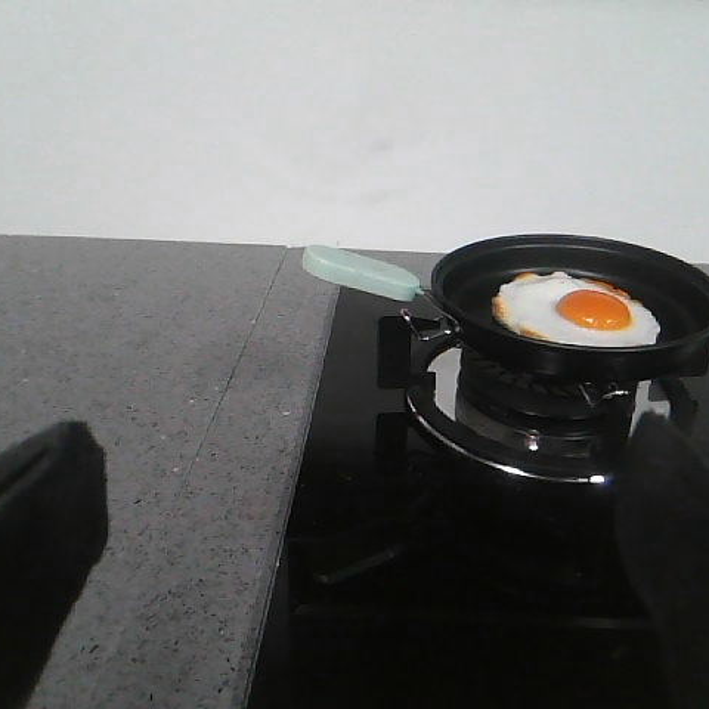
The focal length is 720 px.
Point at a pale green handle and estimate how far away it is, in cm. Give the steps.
Pixel: (340, 266)
Edges: (302, 256), (419, 288)
Apparent size = sqrt((419 - 302)^2 + (288 - 256)^2) = 121 px
Actual size ≈ 6.4 cm
Depth = focal length * actual size / apparent size = 720 * 6.4 / 121 = 38.1 cm
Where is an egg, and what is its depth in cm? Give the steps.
Pixel: (563, 309)
Edges: (496, 294), (658, 327)
Apparent size = sqrt((658 - 496)^2 + (327 - 294)^2) = 165 px
Actual size ≈ 9.5 cm
Depth = focal length * actual size / apparent size = 720 * 9.5 / 165 = 41.5 cm
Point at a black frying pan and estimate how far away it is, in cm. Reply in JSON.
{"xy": [687, 302], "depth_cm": 43.7}
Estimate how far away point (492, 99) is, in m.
0.657
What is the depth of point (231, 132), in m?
0.676
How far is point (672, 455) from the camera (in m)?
0.097
